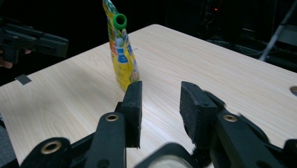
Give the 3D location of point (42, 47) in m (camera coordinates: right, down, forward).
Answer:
(-0.170, -0.059, 0.243)

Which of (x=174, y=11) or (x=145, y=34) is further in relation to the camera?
(x=174, y=11)

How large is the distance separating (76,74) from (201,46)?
1.351ft

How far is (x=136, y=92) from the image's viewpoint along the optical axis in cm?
8.9

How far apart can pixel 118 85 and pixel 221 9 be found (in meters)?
1.847

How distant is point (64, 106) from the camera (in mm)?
334

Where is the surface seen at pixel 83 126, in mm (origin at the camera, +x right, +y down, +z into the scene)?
(-128, 83, 297)

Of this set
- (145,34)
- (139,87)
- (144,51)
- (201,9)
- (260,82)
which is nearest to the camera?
(139,87)

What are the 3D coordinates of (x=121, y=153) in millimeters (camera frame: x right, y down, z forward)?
(-9, 23, 49)

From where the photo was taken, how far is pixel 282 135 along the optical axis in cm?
28.0

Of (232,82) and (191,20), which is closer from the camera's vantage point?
(232,82)

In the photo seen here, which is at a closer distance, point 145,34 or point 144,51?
point 144,51

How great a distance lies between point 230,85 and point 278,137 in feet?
0.464

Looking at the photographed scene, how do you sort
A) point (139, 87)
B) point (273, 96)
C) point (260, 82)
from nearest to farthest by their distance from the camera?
point (139, 87), point (273, 96), point (260, 82)

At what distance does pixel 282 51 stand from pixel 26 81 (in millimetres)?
2100

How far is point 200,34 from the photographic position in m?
1.675

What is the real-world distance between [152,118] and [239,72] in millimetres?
285

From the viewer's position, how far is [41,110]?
1.068 ft

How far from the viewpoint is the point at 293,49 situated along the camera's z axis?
1.523 meters

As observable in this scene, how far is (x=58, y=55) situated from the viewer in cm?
26.1

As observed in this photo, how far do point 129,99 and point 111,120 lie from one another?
16 millimetres

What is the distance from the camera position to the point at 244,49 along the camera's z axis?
1698 mm

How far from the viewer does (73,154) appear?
6.0 cm
